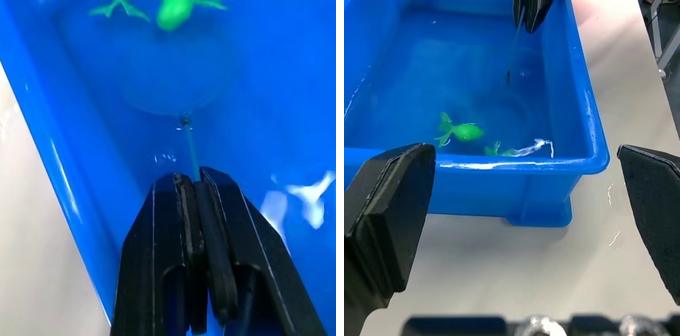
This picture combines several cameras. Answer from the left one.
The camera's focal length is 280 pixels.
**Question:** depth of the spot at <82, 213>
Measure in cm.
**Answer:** It's roughly 8.8cm from the lens.

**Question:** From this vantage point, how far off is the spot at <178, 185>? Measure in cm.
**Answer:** 7.8cm from the camera.

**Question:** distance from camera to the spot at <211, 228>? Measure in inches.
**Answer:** Maybe 2.5in.

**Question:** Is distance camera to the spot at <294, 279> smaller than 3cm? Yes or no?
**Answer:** no

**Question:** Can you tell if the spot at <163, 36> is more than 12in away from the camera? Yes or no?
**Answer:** no

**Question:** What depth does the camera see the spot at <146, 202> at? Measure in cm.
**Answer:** The depth is 7.2cm.

